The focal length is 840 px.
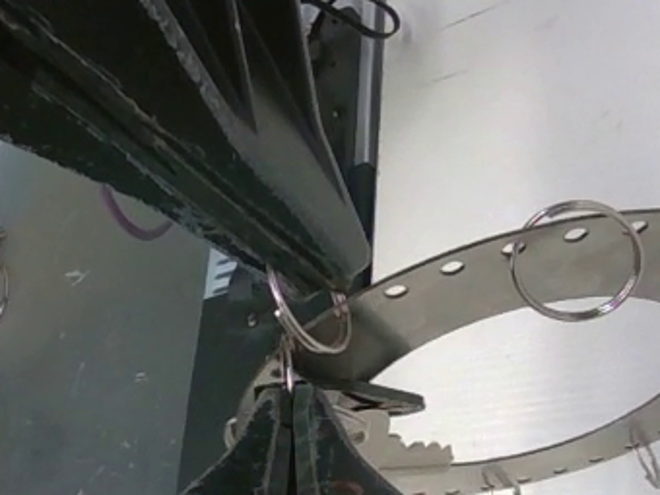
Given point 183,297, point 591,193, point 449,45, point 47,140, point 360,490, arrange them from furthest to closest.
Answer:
point 183,297 > point 449,45 > point 591,193 > point 47,140 > point 360,490

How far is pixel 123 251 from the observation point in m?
0.65

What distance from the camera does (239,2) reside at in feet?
0.51

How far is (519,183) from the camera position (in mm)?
457

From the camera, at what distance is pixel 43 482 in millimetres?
586

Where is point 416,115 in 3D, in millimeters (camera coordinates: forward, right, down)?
(525, 52, -80)

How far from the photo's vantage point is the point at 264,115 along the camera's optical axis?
0.15m

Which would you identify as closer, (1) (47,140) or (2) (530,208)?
(1) (47,140)

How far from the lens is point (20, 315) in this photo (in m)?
0.70

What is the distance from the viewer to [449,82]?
20.56 inches

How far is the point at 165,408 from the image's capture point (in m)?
0.54

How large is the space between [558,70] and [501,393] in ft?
0.61

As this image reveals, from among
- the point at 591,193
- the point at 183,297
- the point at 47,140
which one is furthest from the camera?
the point at 183,297

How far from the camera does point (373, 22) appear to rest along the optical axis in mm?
582

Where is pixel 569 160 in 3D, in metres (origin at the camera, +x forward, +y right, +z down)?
(0.445, 0.124, -0.045)

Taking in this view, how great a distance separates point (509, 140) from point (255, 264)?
345mm

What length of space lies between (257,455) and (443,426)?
1.061ft

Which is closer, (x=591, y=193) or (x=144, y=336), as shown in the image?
(x=591, y=193)

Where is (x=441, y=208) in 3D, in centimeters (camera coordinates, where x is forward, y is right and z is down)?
(48.0, 6.3, -2.1)

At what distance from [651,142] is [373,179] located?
6.58 inches

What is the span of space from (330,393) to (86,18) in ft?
0.29

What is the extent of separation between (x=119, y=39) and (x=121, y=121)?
1.5 centimetres
